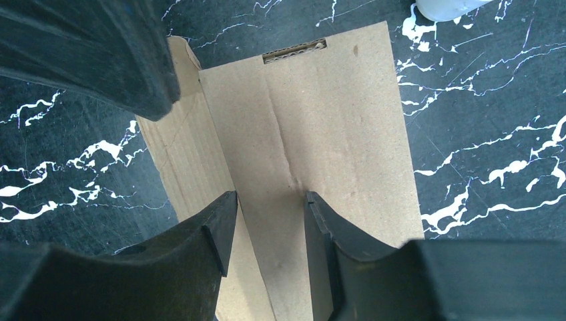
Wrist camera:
Right now, the white cylinder at column 441, row 13 is fourteen centimetres from the gripper tips.
To be in line with the brown cardboard paper box at column 307, row 134, the fingertips should slide two centimetres right.
The z-distance from the camera to the brown cardboard paper box at column 307, row 134 is fourteen centimetres.
